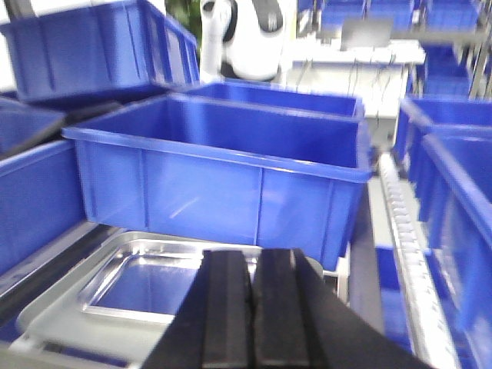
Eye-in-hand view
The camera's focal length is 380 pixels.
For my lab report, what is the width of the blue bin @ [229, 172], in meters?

0.455 meters.

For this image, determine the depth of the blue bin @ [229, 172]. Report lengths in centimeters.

56.8 centimeters.

